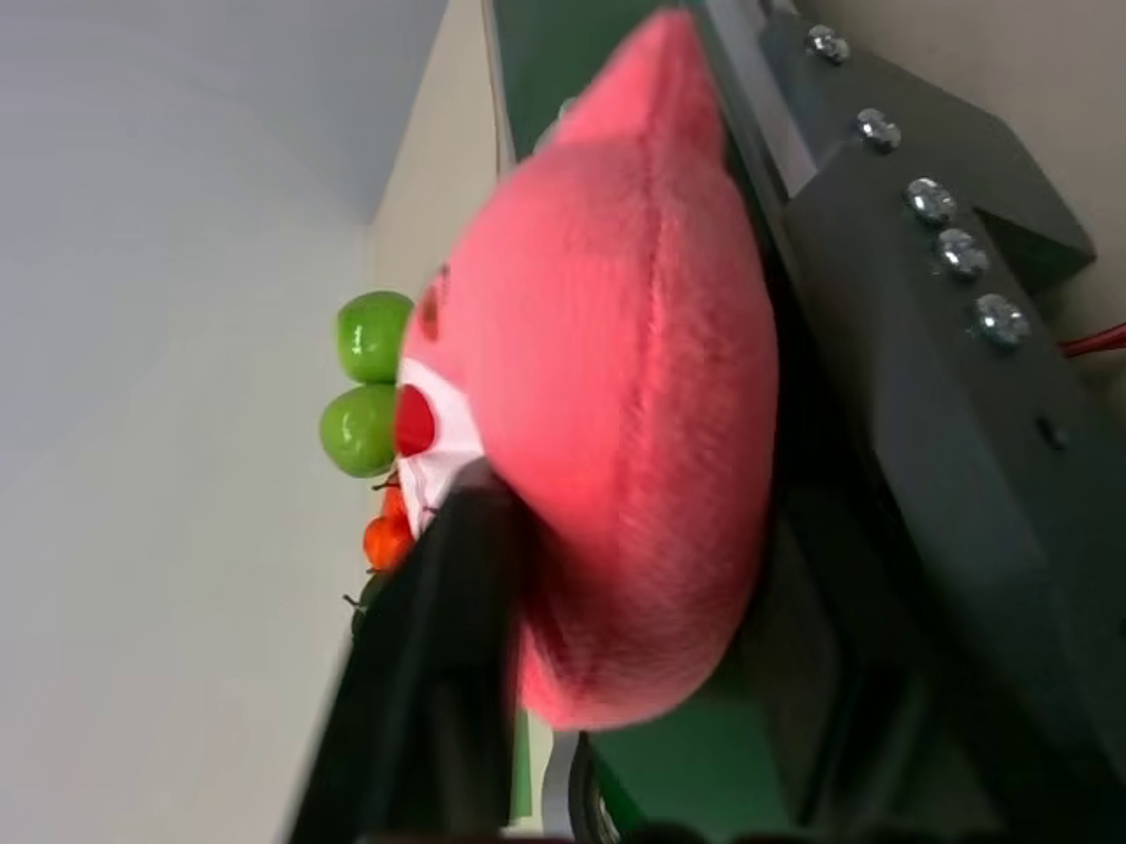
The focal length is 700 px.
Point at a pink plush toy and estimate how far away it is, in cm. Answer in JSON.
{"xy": [588, 350], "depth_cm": 7.1}
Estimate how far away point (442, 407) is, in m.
0.10
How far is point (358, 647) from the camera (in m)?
0.07
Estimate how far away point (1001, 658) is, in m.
0.07
